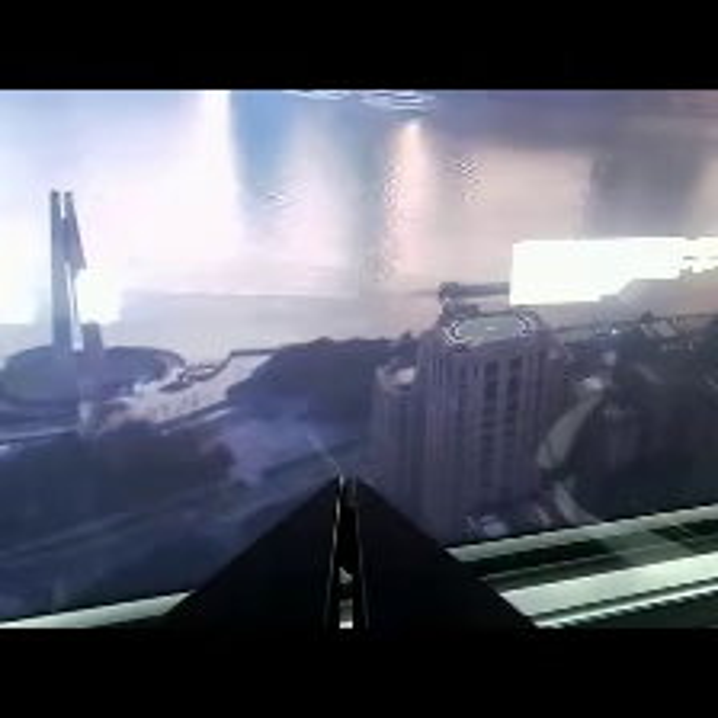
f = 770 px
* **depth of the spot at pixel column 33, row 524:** 45 cm
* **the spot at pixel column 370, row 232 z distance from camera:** 46 cm
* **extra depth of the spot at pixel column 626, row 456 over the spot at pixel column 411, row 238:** 11 cm
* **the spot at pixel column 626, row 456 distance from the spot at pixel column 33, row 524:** 42 cm
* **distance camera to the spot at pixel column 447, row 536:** 55 cm
